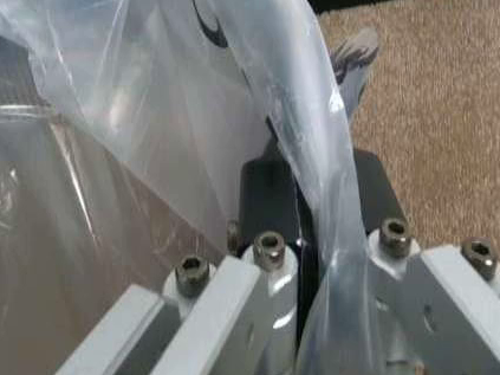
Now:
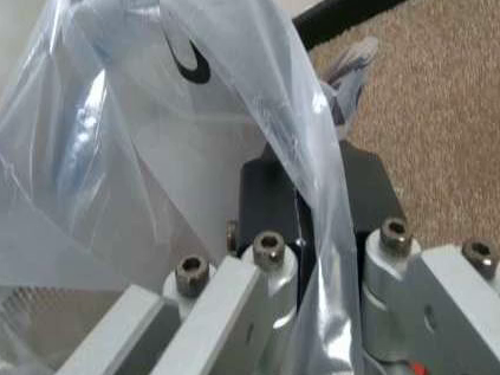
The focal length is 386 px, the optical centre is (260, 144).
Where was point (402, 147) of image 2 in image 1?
[363, 142]
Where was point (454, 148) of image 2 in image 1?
[412, 156]
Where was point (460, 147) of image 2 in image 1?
[418, 157]
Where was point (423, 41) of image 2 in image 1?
[400, 46]
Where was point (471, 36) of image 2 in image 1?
[445, 53]
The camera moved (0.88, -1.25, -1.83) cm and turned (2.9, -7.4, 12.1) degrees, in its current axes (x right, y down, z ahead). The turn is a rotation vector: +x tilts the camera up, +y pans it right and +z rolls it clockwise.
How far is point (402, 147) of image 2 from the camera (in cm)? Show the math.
Match in image 1: (363, 142)
Lens distortion: small
Without the rotation = (363, 142) rotated by (-2.9, 7.4, -12.1) degrees = (417, 134)
Parallax in x = 417 − 402 = 15 px
Pixels from centre = 417 − 260 = 157 px
Depth = (focal length × move right − pixels from centre × move ahead) ÷ parallax = (386 × 0.88 − 157 × (-1.83)) ÷ 15 = (339.68 − (-287.31)) ÷ 15 = 626.99 ÷ 15 = 41.8 cm
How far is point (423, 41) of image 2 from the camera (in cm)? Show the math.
Match in image 1: (400, 46)
Lens distortion: small, but non-square pixels can throw off triangulation
Estimated depth ≈ 44.8 cm
